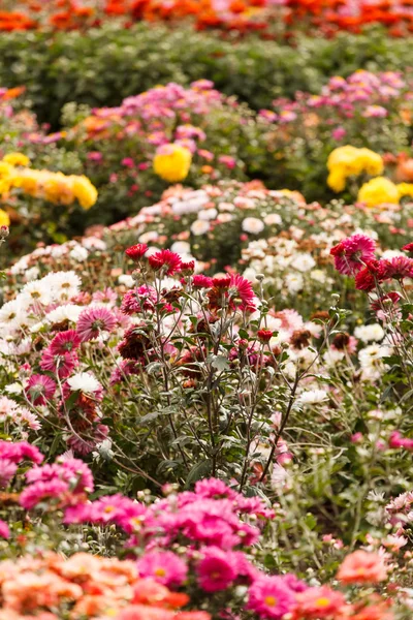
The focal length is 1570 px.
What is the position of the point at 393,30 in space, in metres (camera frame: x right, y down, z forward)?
(2.05, -3.05, 17.14)

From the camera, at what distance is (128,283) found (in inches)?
238

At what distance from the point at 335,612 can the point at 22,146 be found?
27.5 ft

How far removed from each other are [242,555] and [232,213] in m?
5.42

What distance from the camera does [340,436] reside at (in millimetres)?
5532

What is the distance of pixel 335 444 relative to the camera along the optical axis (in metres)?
5.54

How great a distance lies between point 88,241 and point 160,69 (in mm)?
6365

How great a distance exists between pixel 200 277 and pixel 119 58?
32.5ft

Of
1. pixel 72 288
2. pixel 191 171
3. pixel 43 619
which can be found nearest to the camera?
pixel 43 619

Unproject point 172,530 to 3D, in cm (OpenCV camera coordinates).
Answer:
(-6, 41, 289)

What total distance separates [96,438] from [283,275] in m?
2.50

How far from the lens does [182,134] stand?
35.0ft

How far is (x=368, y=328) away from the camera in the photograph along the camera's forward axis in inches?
233

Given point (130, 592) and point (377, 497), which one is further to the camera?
point (377, 497)

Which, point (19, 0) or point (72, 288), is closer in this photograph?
point (72, 288)

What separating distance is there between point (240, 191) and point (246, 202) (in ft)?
1.88

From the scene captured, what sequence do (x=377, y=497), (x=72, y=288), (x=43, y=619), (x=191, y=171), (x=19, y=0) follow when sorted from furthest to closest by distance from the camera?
(x=19, y=0), (x=191, y=171), (x=72, y=288), (x=377, y=497), (x=43, y=619)

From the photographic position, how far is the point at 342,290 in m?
7.06

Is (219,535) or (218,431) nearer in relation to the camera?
(219,535)

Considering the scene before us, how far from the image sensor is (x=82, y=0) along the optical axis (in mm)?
19389

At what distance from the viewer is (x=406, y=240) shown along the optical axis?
8144 mm

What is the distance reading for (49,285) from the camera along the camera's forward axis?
17.0 feet

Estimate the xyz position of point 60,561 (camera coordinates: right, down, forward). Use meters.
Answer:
(-0.26, 0.45, 2.82)
